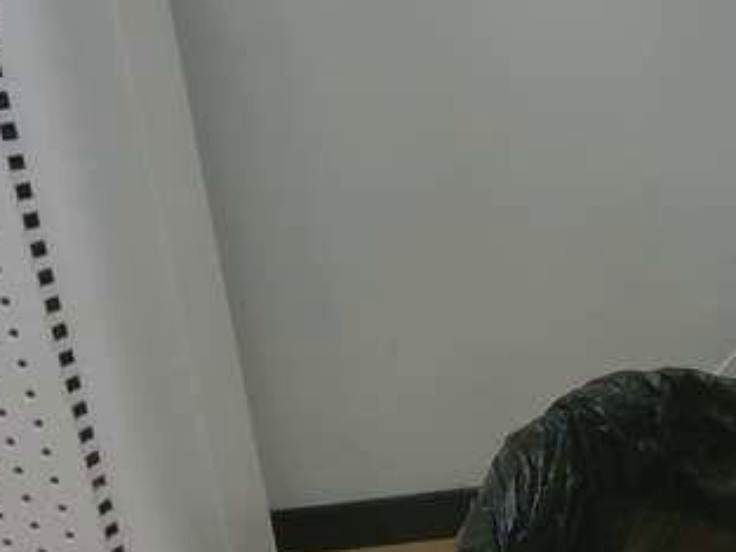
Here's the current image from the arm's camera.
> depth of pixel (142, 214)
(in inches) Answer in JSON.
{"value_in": 21.2}
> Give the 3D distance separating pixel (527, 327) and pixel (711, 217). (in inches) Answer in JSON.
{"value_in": 8.8}
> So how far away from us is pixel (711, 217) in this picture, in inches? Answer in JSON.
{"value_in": 38.0}
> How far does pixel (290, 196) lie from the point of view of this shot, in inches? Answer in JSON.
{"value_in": 38.8}
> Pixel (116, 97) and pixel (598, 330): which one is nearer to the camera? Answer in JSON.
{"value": "pixel (116, 97)"}
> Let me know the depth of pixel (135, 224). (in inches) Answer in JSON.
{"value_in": 20.7}
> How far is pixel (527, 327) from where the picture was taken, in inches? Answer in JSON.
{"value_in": 39.4}
